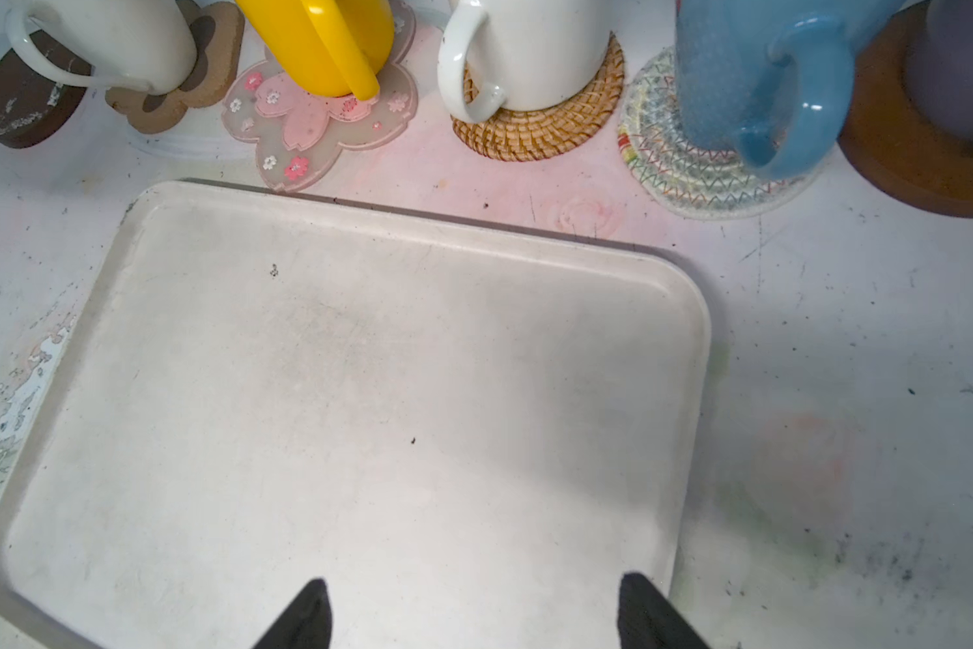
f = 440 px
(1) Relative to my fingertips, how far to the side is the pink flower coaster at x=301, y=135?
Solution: 119 millimeters to the left
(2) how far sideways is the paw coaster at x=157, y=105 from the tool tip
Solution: 248 millimeters to the left
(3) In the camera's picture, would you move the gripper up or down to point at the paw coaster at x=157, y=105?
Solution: up
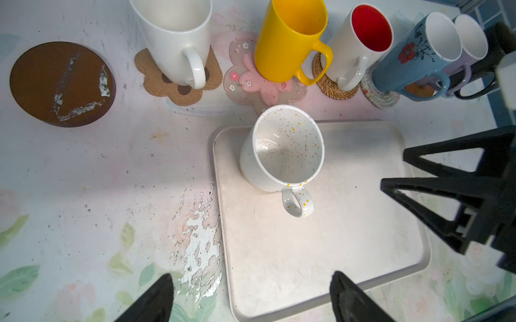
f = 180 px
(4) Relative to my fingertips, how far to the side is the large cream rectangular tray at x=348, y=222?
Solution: 168 millimeters to the right
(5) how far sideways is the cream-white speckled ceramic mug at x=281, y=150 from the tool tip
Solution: 48 millimeters to the right
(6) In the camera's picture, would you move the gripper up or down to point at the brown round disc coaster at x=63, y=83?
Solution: up
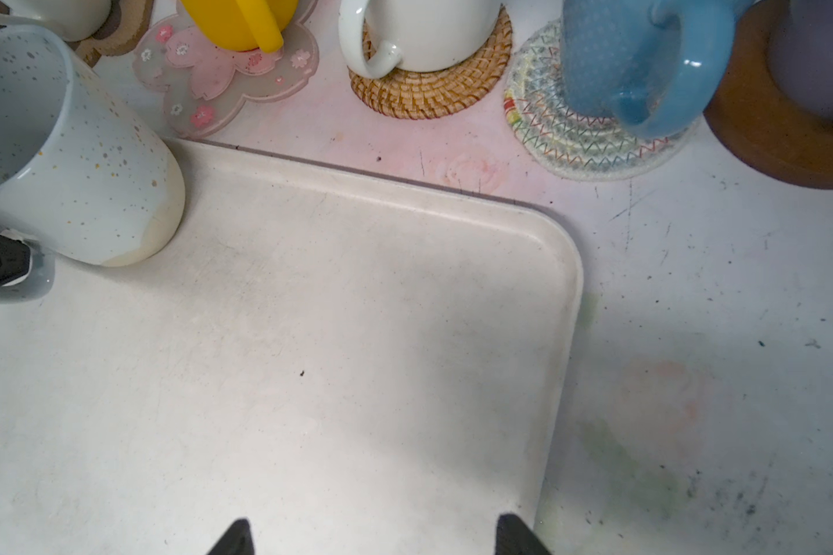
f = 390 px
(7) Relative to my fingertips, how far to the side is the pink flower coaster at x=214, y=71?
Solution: 118 millimeters to the left
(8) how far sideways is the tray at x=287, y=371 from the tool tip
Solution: 46 millimeters to the left
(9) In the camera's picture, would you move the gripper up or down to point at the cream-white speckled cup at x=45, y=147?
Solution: up
